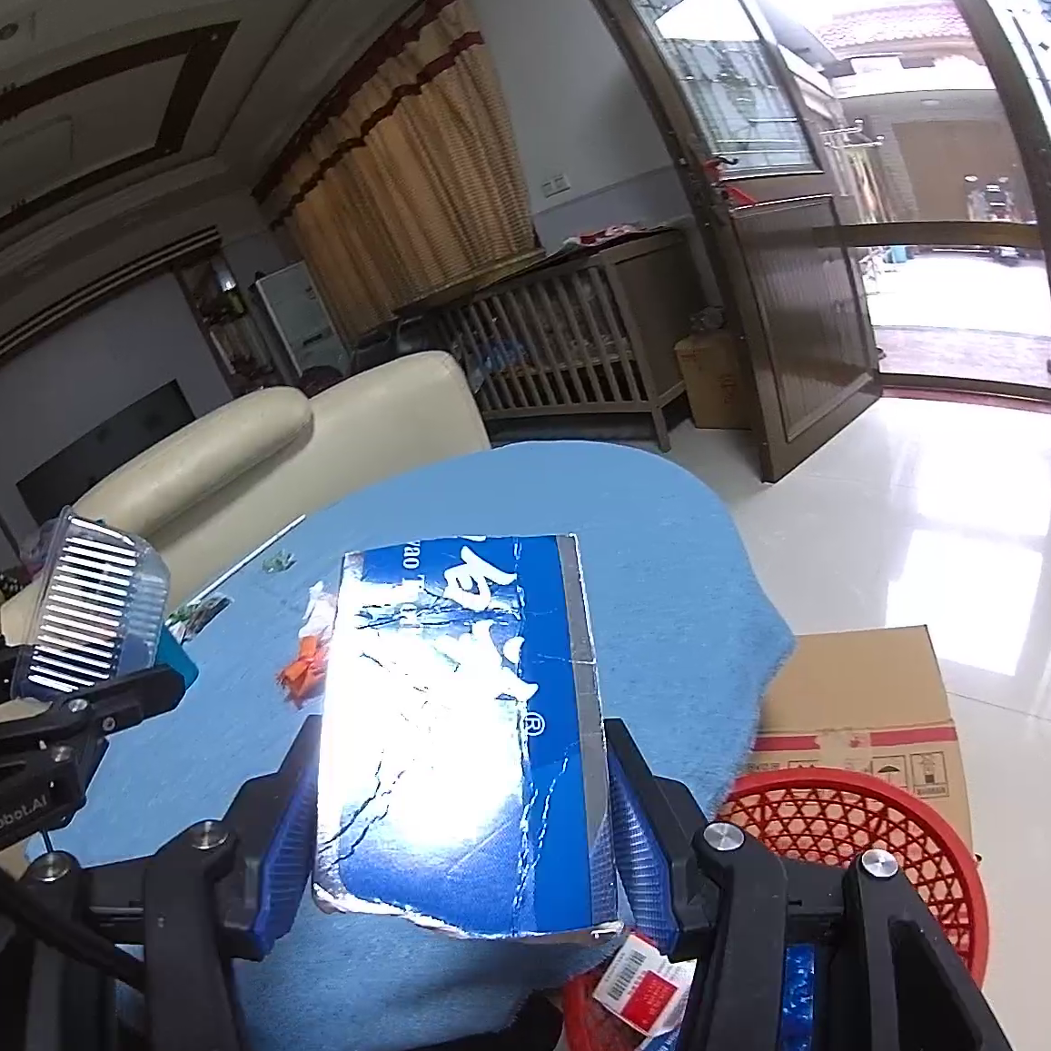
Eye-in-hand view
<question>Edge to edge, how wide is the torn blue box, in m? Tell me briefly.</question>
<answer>About 0.055 m.</answer>
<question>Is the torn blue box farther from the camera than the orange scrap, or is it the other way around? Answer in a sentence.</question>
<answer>That's the orange scrap.</answer>
